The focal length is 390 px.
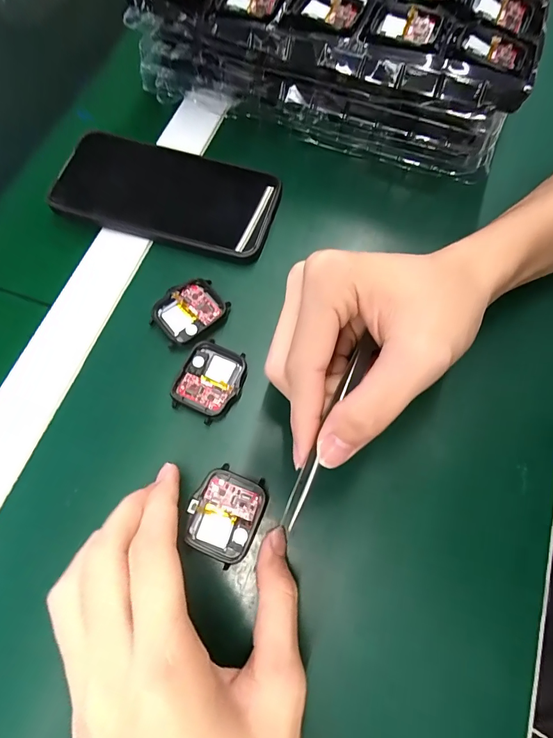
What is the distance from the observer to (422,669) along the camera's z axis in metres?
0.203

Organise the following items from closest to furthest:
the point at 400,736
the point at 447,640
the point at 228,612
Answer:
the point at 400,736
the point at 447,640
the point at 228,612

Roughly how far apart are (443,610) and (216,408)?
17.3 centimetres

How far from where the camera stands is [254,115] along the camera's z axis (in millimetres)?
315

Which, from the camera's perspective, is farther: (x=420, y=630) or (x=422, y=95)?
(x=422, y=95)

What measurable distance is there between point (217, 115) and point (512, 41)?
21.7 centimetres

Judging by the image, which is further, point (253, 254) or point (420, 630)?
point (253, 254)

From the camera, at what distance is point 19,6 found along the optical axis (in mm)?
1034

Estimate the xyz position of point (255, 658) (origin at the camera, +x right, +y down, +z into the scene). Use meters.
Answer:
(-0.009, 0.125, 0.166)

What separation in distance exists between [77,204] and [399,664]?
1.156 feet

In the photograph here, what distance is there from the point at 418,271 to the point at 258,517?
0.154m

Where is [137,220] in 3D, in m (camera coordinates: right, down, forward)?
(-0.100, -0.107, 0.277)

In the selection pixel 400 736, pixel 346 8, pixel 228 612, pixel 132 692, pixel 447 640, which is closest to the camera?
pixel 132 692

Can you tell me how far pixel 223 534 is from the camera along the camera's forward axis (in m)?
0.211

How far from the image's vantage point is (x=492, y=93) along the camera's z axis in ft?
0.756

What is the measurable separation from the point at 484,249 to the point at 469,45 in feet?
0.456

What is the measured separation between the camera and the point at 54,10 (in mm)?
1029

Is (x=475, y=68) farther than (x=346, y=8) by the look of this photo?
No

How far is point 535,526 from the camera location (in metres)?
0.225

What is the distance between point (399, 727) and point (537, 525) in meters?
0.129

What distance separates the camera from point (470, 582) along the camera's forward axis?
223 millimetres

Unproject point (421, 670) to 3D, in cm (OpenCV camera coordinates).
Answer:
(7.6, 15.8, 20.3)

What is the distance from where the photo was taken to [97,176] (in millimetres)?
281
